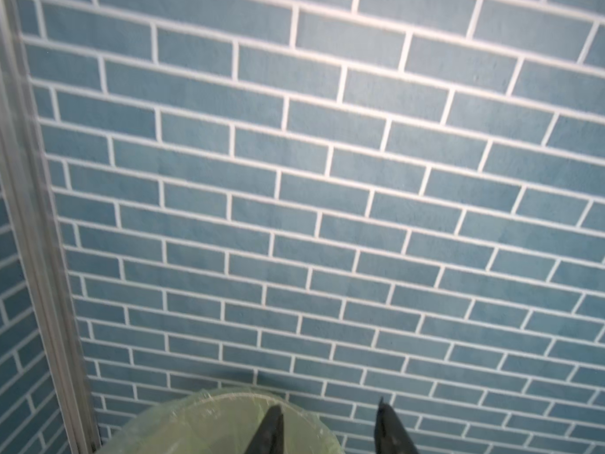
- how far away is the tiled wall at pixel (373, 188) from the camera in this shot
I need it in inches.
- 15.3 inches
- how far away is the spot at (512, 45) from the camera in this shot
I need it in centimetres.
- 31.3 centimetres
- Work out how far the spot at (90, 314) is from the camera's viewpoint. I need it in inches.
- 20.2 inches
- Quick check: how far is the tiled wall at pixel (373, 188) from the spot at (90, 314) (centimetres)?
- 49.5 centimetres
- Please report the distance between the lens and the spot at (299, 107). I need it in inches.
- 14.4 inches
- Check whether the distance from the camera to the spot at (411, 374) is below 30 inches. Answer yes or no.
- Yes
